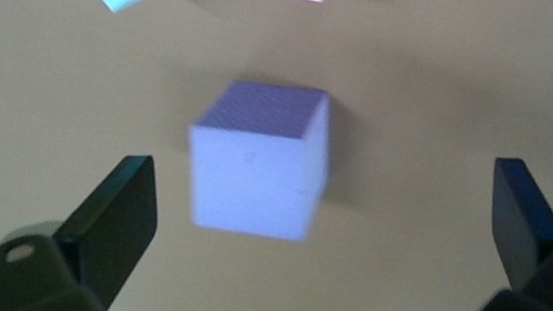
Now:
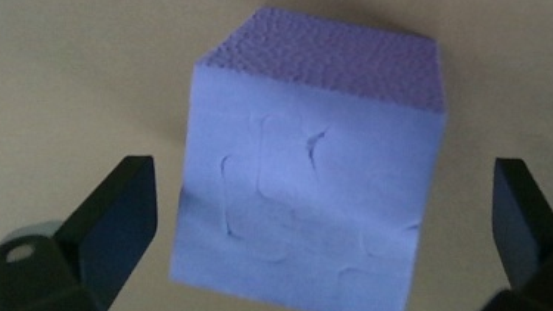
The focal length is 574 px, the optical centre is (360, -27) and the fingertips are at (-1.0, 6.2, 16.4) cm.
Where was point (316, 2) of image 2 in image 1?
[262, 75]
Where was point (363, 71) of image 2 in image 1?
[274, 120]
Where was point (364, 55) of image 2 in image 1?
[280, 109]
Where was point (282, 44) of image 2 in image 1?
[236, 108]
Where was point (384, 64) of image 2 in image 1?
[288, 114]
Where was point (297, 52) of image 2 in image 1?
[242, 112]
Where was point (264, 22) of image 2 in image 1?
[230, 93]
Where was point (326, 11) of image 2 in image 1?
[267, 79]
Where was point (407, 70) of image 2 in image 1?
[299, 116]
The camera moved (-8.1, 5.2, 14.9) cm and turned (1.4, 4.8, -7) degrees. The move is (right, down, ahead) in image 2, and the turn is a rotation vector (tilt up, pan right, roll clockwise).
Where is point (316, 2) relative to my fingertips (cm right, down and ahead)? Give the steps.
Same point in image 1: (262, 75)
Lens distortion: small
Without the rotation = (262, 75) rotated by (-1.4, -4.8, 7) degrees = (198, 76)
Parallax in x = 198 - 316 = -118 px
Pixels from centre = 198 - 360 = -162 px
Depth = (focal length * move right - pixels from centre * move ahead) / parallax = (574 * (-8.1) - (-162) * 14.9) / (-118) = (-4649.4 - (-2413.8)) / (-118) = -2235.6 / (-118) = 18.9 cm
Right of the camera = (x - centre x) * depth / focal length = (316 - 360) * 18.9 / 574 = -1.4 cm
Down from the camera = (y - centre y) * depth / focal length = (2 - (-27)) * 18.9 / 574 = 1.0 cm
Offset = (right, down, depth) - fingertips = (-1.4, 1.0, 18.9) - (-1.0, 6.2, 16.4) = (-0.4, -5.2, 2.5) cm
Between the fingers? no
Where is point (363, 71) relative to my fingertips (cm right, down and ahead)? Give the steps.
Same point in image 1: (274, 120)
Lens distortion: small
Without the rotation = (274, 120) rotated by (-1.4, -4.8, 7) degrees = (205, 123)
Parallax in x = 205 - 363 = -158 px
Pixels from centre = 205 - 360 = -155 px
Depth = (focal length * move right - pixels from centre * move ahead) / parallax = (574 * (-8.1) - (-155) * 14.9) / (-158) = (-4649.4 - (-2309.5)) / (-158) = -2339.9 / (-158) = 14.8 cm
Right of the camera = (x - centre x) * depth / focal length = (363 - 360) * 14.8 / 574 = 0.1 cm
Down from the camera = (y - centre y) * depth / focal length = (71 - (-27)) * 14.8 / 574 = 2.5 cm
Offset = (right, down, depth) - fingertips = (0.1, 2.5, 14.8) - (-1.0, 6.2, 16.4) = (1.1, -3.7, -1.6) cm
Between the fingers? no
